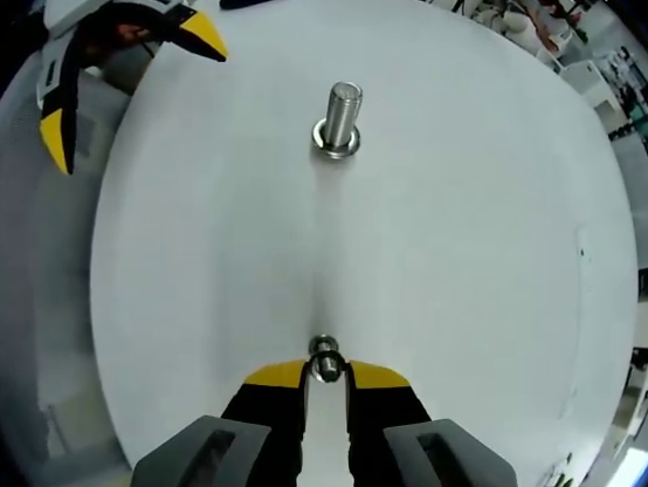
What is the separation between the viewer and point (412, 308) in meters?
0.173

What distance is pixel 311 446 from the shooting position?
0.484 ft

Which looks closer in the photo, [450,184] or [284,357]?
[284,357]

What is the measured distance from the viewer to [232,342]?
158mm

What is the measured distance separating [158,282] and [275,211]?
10.8cm

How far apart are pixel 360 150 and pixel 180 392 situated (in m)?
0.244

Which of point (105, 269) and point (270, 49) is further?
point (270, 49)

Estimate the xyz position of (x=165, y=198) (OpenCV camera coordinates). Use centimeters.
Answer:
(-12.8, -3.8, 17.1)

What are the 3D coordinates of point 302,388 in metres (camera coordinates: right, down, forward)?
(-0.007, 0.052, 0.078)

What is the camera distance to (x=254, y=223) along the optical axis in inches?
6.82

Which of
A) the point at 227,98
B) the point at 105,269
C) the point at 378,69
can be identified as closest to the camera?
the point at 105,269

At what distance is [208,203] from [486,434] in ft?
1.136

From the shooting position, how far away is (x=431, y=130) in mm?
202

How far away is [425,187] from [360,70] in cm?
13.9

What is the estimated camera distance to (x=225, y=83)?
19.4cm

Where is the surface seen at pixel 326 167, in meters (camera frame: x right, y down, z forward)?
(0.002, -0.058, 0.185)

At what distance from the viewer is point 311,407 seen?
154 mm

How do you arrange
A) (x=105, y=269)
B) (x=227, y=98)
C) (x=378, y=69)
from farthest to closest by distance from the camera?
(x=378, y=69)
(x=227, y=98)
(x=105, y=269)

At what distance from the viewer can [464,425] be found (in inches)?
6.26

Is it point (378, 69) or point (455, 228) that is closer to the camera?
point (455, 228)

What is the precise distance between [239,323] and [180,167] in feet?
0.443

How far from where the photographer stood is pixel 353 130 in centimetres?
17.7

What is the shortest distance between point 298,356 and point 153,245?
14.1 centimetres
